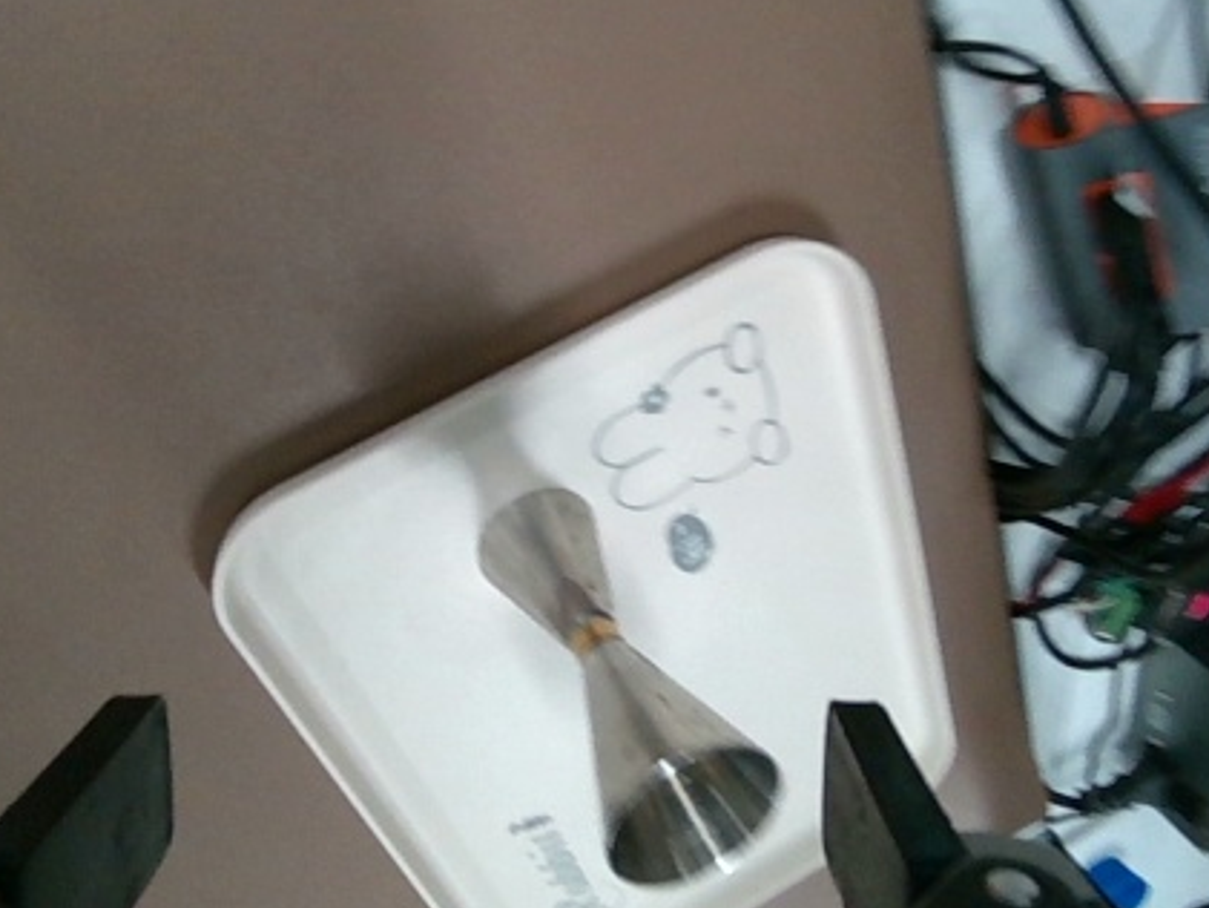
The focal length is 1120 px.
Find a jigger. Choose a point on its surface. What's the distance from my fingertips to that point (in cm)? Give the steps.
Where the fingertips would meet: pixel (496, 766), depth ≈ 16.4 cm
Jigger: pixel (687, 785), depth ≈ 26.3 cm
Forward = object depth - fingertip depth = 26.3 - 16.4 = 9.9 cm
Right of the fingertips ≈ 3.9 cm
Down from the fingertips ≈ 4.2 cm
Distance = sqrt(forward^2 + right^2 + down^2) = sqrt(9.9^2 + 3.9^2 + 4.2^2) = 11.4 cm
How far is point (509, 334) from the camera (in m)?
0.325
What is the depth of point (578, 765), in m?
0.418
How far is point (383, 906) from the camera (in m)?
0.415
